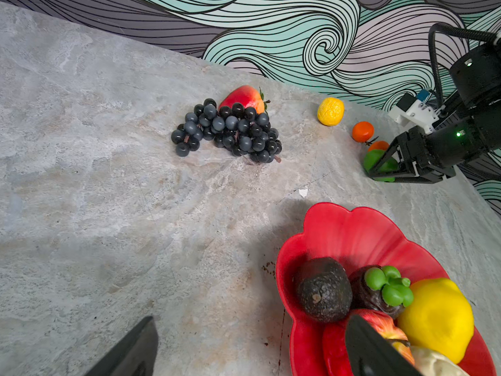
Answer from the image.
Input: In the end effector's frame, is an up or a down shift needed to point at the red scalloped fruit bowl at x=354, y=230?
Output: Move down.
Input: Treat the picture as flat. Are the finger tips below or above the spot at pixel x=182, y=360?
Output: The finger tips appear above the spot at pixel x=182, y=360 in the picture.
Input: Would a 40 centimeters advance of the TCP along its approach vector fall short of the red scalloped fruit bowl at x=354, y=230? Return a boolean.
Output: False
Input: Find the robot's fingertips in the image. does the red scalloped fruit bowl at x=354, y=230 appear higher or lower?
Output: In the image, the red scalloped fruit bowl at x=354, y=230 appears higher than the robot's fingertips.
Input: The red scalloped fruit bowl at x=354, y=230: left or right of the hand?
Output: My answer: right.
